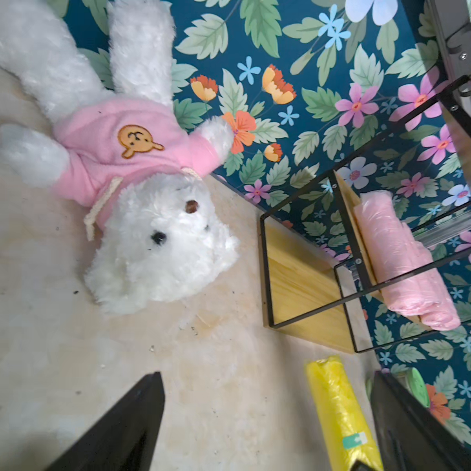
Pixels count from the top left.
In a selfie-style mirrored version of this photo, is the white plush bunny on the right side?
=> yes
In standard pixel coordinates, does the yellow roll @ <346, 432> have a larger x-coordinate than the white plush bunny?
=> yes
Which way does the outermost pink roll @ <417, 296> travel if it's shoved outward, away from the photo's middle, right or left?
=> right
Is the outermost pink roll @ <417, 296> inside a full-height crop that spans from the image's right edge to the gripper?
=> yes
